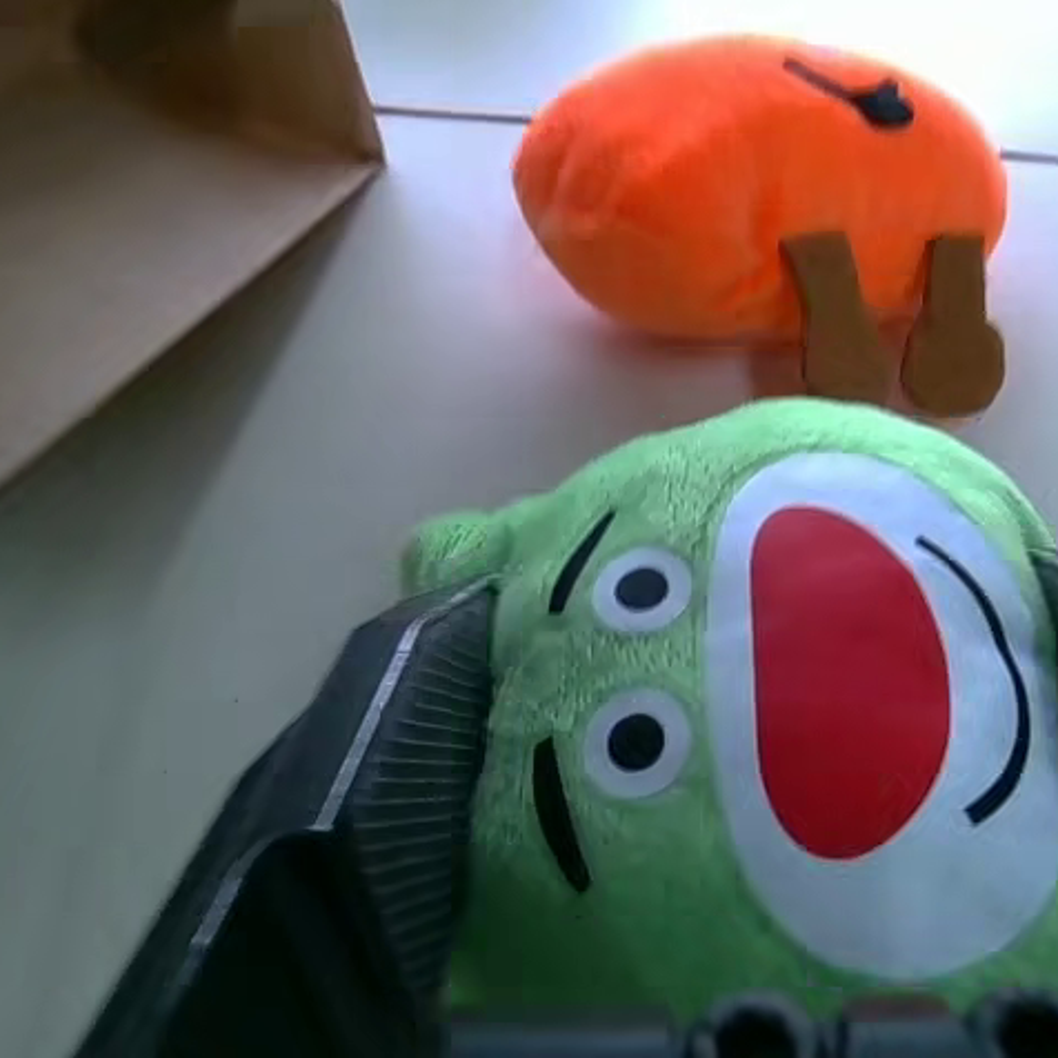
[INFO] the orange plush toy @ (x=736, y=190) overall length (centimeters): 8.9
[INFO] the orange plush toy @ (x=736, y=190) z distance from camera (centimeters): 15.1
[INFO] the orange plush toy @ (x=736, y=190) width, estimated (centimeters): 5.4
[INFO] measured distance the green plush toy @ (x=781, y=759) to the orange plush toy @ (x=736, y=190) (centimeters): 10.8
